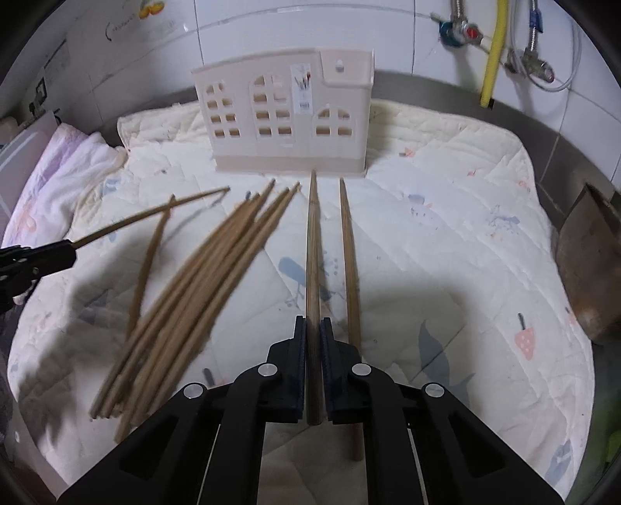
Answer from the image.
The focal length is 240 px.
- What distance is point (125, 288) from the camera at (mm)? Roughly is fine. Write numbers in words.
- one hundred seventy-two millimetres
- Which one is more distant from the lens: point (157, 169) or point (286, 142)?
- point (157, 169)
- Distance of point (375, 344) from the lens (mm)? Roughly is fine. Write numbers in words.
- one hundred thirty-five millimetres
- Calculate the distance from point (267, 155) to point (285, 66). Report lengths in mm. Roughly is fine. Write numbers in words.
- one hundred five millimetres
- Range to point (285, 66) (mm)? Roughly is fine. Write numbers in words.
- one hundred sixty-three millimetres
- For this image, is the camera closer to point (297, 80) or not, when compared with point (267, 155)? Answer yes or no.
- yes
